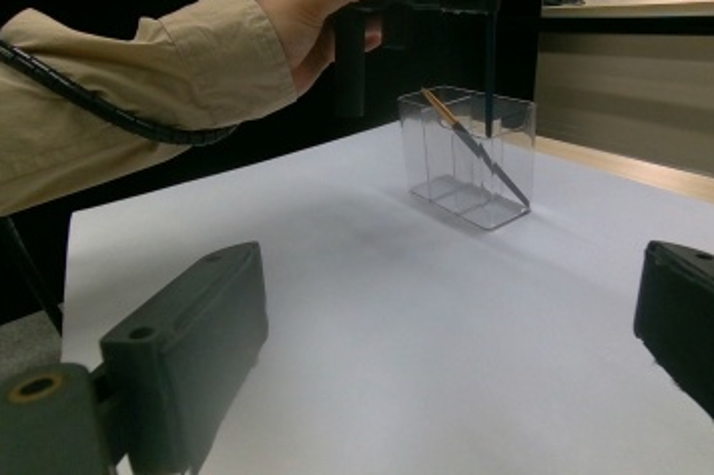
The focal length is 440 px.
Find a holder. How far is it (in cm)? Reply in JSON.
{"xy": [470, 159], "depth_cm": 36.5}
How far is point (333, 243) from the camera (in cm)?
39.3
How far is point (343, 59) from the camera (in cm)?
33.6
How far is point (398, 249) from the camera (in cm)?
37.3
